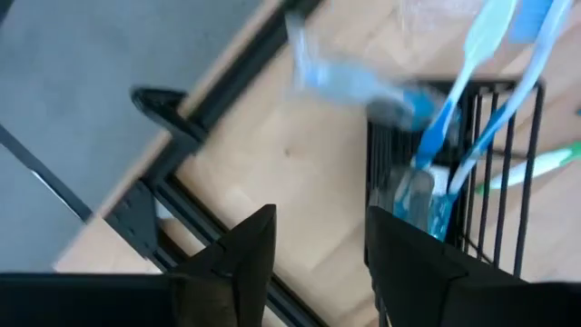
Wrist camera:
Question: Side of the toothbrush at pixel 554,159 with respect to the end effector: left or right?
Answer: right

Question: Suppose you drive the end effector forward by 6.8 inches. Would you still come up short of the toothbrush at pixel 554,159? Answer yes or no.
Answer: No.

